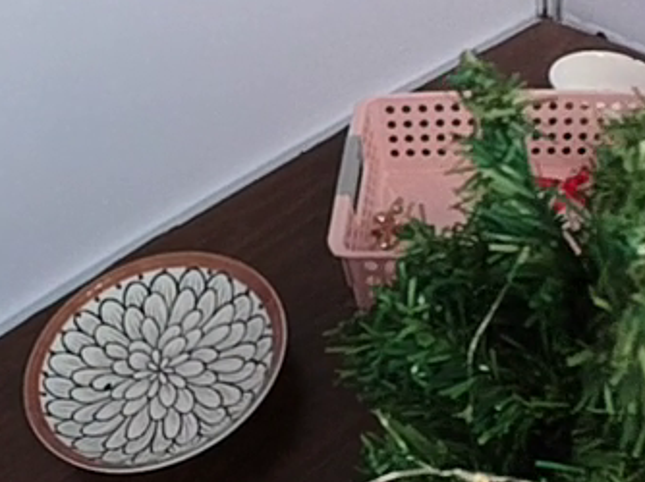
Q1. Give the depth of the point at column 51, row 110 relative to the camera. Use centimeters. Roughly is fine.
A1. Roughly 53 cm.

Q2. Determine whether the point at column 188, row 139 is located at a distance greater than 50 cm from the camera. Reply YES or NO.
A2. YES

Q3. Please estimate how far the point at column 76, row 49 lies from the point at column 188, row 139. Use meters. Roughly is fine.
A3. roughly 0.15 m

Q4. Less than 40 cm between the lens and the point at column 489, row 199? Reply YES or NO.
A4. YES

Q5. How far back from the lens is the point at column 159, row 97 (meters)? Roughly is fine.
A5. Approximately 0.59 m.

